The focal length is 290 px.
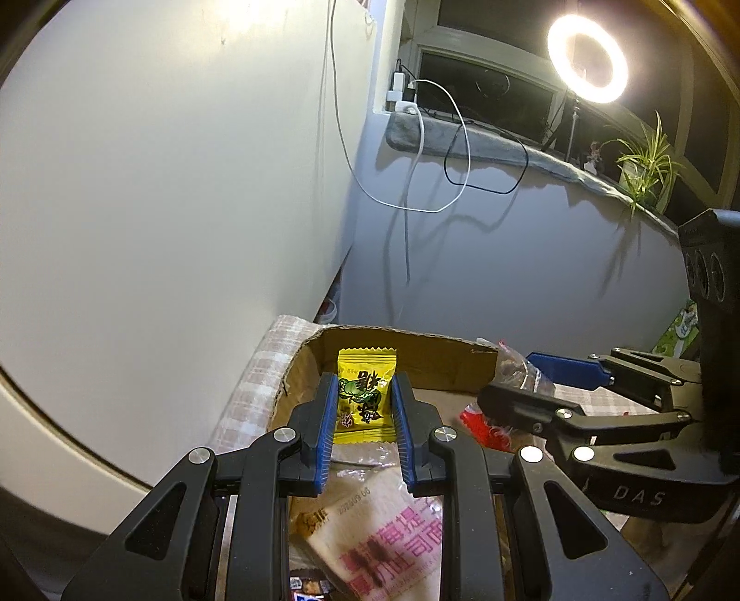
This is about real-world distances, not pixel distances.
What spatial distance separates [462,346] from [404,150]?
16.89 inches

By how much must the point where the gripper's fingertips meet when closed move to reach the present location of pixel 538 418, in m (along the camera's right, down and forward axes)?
(0.104, 0.032, 0.008)

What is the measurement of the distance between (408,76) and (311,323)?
648 mm

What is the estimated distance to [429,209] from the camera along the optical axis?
553 mm

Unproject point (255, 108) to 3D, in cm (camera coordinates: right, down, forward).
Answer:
(-7.3, -13.3, 14.7)

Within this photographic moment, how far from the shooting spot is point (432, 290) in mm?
680

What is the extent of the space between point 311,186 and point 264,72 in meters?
0.166

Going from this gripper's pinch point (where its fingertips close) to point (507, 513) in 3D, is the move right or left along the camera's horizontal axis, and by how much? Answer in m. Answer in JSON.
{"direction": "right", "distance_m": 0.038}

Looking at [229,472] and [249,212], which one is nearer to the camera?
[229,472]

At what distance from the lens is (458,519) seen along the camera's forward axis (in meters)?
0.043

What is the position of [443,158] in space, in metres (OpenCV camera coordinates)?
(0.150, -0.282, 0.478)

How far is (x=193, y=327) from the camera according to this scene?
0.147 m

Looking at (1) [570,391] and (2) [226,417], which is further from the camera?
(1) [570,391]

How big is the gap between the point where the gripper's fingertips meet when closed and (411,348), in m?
0.084

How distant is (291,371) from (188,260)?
9.0 centimetres

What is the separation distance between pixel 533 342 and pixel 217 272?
802mm

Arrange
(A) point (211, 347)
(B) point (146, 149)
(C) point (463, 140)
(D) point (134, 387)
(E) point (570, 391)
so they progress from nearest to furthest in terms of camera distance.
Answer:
1. (B) point (146, 149)
2. (D) point (134, 387)
3. (A) point (211, 347)
4. (E) point (570, 391)
5. (C) point (463, 140)

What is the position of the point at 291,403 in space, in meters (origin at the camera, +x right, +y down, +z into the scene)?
(-0.046, 0.061, 0.169)

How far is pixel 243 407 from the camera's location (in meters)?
0.204

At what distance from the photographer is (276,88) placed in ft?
0.522

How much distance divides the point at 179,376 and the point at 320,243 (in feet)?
0.954

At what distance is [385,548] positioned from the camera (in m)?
0.102

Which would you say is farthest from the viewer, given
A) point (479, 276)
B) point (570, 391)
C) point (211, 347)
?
point (479, 276)

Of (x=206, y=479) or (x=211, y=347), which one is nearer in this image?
(x=206, y=479)

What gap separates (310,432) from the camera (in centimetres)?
7.6

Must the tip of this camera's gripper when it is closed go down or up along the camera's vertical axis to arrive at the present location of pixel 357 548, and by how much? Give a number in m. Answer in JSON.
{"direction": "down", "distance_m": 0.086}

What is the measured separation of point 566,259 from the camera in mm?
541
